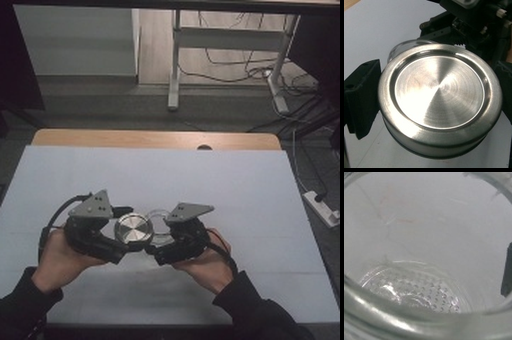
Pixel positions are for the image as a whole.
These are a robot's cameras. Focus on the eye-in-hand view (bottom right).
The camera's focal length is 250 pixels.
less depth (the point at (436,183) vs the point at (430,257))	the point at (430,257)
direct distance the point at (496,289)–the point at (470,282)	20 mm
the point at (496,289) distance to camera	202 mm
